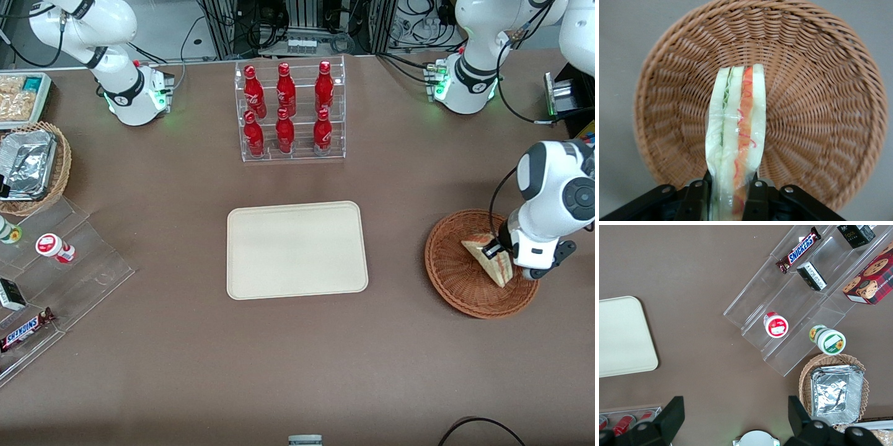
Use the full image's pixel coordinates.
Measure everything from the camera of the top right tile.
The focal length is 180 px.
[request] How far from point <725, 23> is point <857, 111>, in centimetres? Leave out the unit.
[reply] 18.2
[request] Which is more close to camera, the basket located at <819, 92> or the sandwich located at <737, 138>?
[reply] sandwich
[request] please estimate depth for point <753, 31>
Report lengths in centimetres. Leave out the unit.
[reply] 21.2
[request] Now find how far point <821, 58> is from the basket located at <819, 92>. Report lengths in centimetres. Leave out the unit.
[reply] 4.3
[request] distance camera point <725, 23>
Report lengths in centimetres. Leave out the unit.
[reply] 19.5
